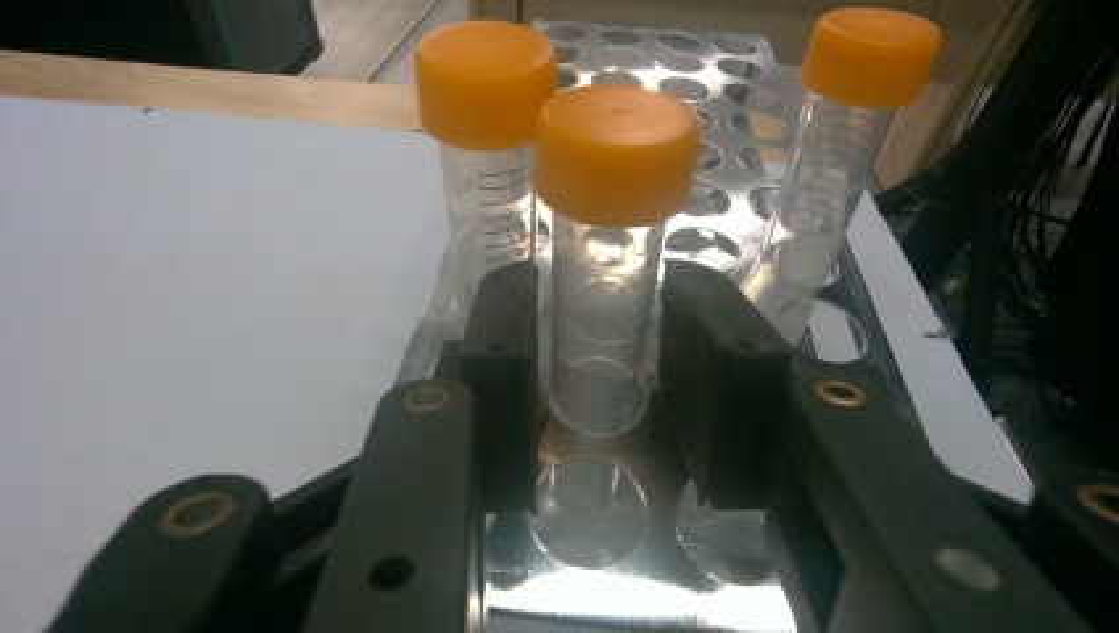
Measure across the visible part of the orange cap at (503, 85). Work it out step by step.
Real size: about 2.0 cm
Edges: (418, 85), (555, 85)
Size in pixels = 555 - 418 = 137 px
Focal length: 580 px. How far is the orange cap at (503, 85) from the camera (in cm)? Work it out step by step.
Distance = focal length * real size / size in pixels = 580 * 2.0 / 137 = 8.5 cm
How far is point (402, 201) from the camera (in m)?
0.27
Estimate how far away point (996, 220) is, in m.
1.10
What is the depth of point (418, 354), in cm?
10.1
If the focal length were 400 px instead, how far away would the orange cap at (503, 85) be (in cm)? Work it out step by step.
Distance = focal length * real size / size in pixels = 400 * 2.0 / 137 = 5.8 cm
